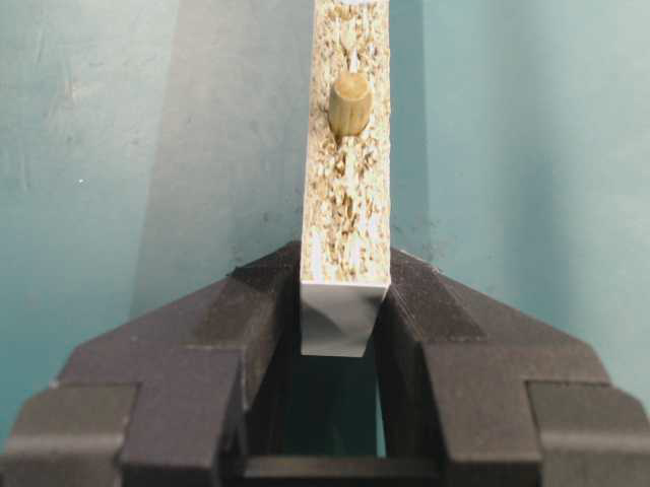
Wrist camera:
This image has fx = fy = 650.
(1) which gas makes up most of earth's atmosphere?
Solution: Nitrogen
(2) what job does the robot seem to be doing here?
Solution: Handling a furniture panel, likely for assembly
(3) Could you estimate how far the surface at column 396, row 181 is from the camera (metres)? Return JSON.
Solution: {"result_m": 0.178}
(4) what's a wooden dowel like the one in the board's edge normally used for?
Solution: It joins and aligns two pieces of wood by fitting into matching holes.
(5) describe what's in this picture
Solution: A dark two-jawed gripper holds the end of a narrow chipboard piece with a wooden dowel sticking out of it, over a blue-green surface.
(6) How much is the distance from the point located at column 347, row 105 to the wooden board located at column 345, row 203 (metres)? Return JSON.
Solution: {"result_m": 0.022}
